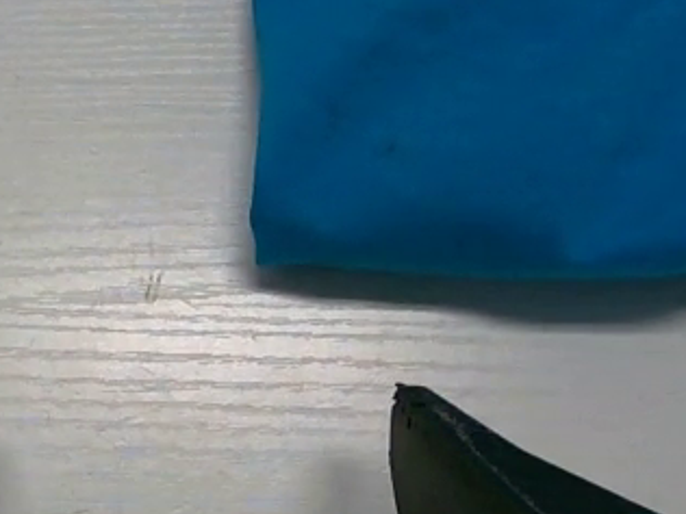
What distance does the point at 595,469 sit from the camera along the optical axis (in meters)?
0.19

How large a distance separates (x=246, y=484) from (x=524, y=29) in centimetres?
11.3

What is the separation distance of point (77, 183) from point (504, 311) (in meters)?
0.10

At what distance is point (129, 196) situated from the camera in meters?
0.19

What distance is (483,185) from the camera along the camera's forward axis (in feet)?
0.58

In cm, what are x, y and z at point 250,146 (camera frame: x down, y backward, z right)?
(-2.5, -19.6, -2.1)

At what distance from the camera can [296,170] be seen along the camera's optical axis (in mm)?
174

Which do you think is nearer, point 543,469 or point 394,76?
point 543,469

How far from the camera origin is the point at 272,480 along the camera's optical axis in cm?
17.4

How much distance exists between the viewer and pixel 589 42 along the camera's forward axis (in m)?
0.19

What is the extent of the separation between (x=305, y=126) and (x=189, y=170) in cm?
3.0

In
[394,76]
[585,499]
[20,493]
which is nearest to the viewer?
[585,499]

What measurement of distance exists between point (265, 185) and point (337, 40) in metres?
0.04

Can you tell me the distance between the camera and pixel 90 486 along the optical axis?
16.7cm

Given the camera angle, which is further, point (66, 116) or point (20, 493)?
point (66, 116)

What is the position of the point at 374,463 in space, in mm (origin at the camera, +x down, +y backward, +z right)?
(43, -180, 6)

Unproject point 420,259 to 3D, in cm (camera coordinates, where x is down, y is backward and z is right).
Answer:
(0.1, -17.6, 1.5)

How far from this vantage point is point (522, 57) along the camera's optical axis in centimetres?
19.0

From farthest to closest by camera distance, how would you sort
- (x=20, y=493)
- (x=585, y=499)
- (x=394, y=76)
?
(x=394, y=76) > (x=20, y=493) > (x=585, y=499)

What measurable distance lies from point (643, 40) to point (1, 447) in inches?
6.28

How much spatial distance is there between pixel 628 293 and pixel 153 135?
0.11 m

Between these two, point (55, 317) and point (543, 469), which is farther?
point (55, 317)

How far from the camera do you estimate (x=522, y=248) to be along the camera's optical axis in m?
0.17
